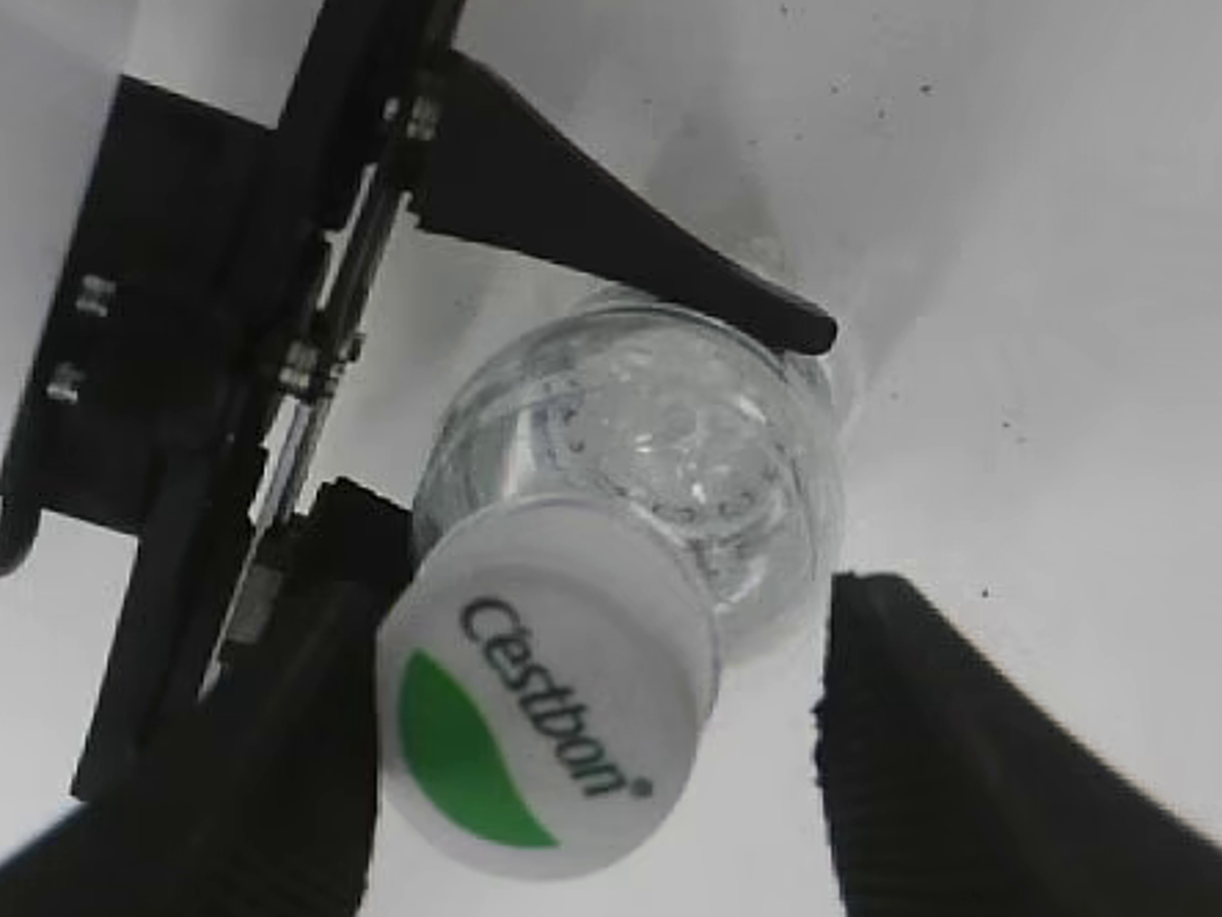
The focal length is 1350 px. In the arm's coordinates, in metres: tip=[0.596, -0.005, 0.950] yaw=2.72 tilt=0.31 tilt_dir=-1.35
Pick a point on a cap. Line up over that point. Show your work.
Cap: pixel (546, 725)
Going straight down, the gripper lands at: (602, 681)
Gap right in the image ~ -0.004 m
Gap up in the image ~ -0.002 m
Image right, in the arm's axes = (cos(yaw), sin(yaw)) = (cos(2.72), sin(2.72)) = (-0.912, 0.409)
Image up, in the arm's axes = (-sin(yaw), cos(yaw)) = (-0.409, -0.912)
Move = gap right * image right + gap up * image up = -0.004 * (-0.912, 0.409) + (-0.002) * (-0.409, -0.912) = (0.004, 0.000) m
Goal = tip + move = (0.596, -0.005) + (0.004, 0.000) = (0.600, -0.005) m
Distance to move = sqrt(0.004**2 + 0.000**2) = 0.004 m
Already lined up (within 0.02 m)? 0.004 < 0.02, so yes
